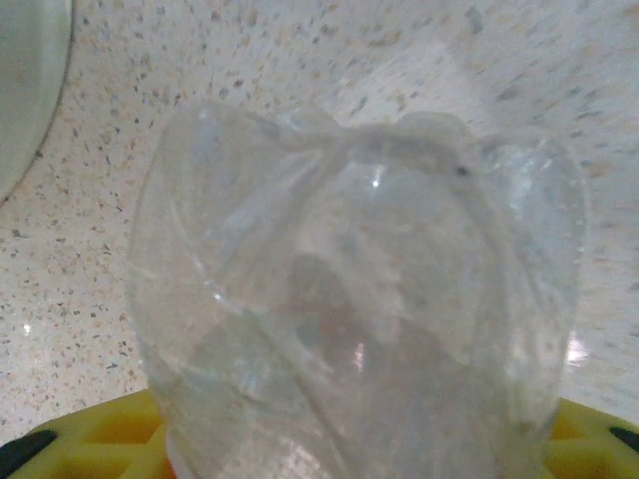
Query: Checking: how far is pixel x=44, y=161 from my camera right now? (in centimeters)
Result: 15.5 cm
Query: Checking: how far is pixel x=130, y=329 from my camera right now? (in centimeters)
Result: 15.7 cm
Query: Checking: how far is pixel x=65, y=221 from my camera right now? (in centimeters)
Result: 15.6 cm
